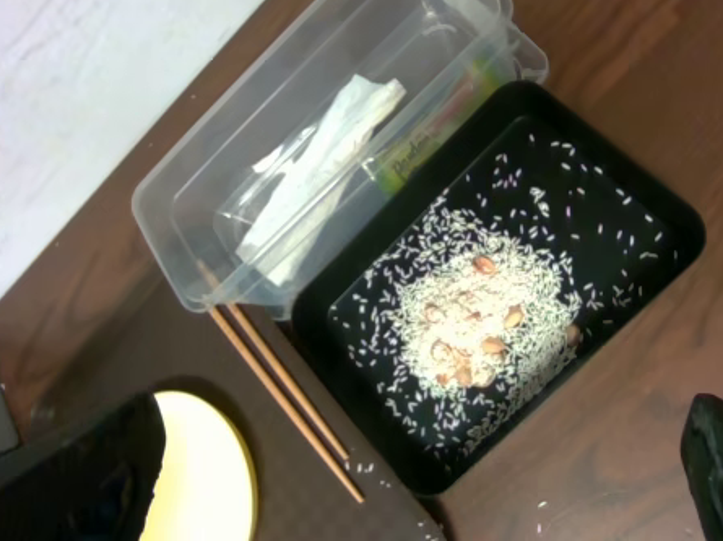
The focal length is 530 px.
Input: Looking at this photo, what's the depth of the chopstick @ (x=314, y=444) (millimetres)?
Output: about 434 mm
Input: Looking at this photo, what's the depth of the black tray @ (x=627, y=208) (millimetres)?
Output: about 386 mm
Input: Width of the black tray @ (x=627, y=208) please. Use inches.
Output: about 7.5 in
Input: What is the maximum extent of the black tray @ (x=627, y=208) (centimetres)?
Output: about 28.7 cm
